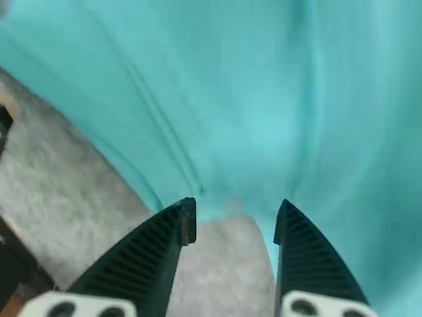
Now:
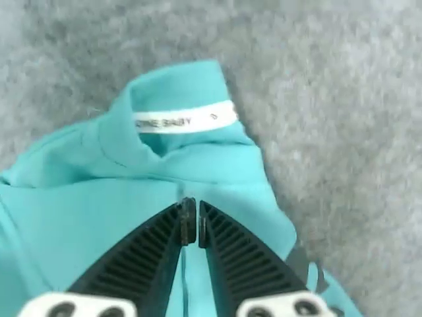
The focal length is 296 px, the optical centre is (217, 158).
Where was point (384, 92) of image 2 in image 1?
out of view
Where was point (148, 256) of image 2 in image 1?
on the gripper
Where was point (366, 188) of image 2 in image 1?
out of view
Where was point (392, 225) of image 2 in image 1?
out of view
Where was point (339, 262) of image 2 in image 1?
out of view
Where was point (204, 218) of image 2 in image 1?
moved
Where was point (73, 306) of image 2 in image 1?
on the gripper
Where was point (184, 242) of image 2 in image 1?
on the gripper
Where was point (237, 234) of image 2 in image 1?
on the gripper
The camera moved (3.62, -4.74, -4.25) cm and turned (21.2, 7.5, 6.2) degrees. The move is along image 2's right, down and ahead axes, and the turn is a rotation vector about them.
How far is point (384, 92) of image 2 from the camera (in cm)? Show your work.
In image 1: out of view, so can't triangulate
Estimated depth: about 15.9 cm
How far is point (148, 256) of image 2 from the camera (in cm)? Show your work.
In image 1: it moves with the camera, so can't triangulate
Estimated depth: about 9.5 cm
